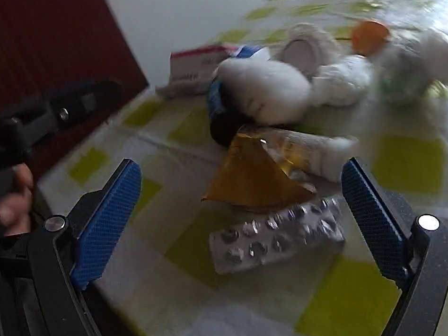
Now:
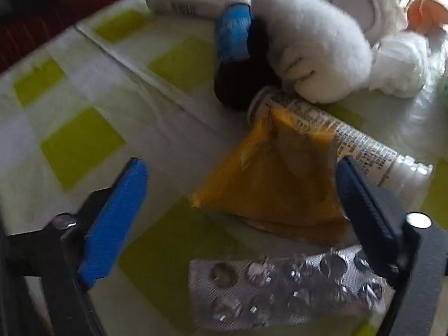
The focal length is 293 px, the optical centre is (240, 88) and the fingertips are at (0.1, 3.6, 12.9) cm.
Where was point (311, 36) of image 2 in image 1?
[252, 84]
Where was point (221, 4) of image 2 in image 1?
[209, 80]
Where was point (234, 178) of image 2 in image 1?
[222, 179]
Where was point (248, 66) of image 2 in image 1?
[226, 116]
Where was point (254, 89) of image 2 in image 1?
[235, 129]
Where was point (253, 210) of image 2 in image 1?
[246, 199]
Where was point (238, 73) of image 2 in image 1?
[221, 121]
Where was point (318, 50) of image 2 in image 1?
[258, 91]
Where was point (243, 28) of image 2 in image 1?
[217, 93]
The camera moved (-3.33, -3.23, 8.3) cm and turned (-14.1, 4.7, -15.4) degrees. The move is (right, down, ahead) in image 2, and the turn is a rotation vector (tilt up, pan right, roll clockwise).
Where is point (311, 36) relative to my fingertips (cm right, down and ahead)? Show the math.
In image 1: (252, 84)
Lens distortion: small
With the camera's turn undone = (252, 84) rotated by (14.1, -4.7, 15.4) degrees = (239, 11)
Shift in x = 239 - 311 = -72 px
Pixels from centre = 239 - 240 = -1 px
Depth = (focal length * move right - pixels from centre * move ahead) / shift = (293 * (-3.33) - (-1) * 8.3) / (-72) = (-975.69 - (-8.3)) / (-72) = -967.39 / (-72) = 13.4 cm
Right of the camera ≈ 3.4 cm
Down from the camera ≈ -2.5 cm
Offset = (right, down, depth) - fingertips = (3.4, -2.5, 13.4) - (0.1, 3.6, 12.9) = (3.3, -6.1, 0.5) cm
Between the fingers? no
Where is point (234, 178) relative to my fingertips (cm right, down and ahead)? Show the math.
In image 1: (222, 179)
Lens distortion: small
With the camera's turn undone = (222, 179) rotated by (14.1, -4.7, 15.4) degrees = (186, 95)
Shift in y = 95 - 178 = -83 px
Pixels from centre = 95 - 88 = 7 px
Depth = (focal length * move down - pixels from centre * move ahead) / shift = (293 * (-3.23) - 7 * 8.3) / (-83) = (-946.39 - 58.1) / (-83) = -1004.49 / (-83) = 12.1 cm
Right of the camera = (x - centre x) * depth / focal length = (234 - 240) * 12.1 / 293 = -0.2 cm
Down from the camera = (y - centre y) * depth / focal length = (178 - 88) * 12.1 / 293 = 3.7 cm
Offset = (right, down, depth) - fingertips = (-0.2, 3.7, 12.1) - (0.1, 3.6, 12.9) = (-0.3, 0.1, -0.8) cm
Between the fingers? yes
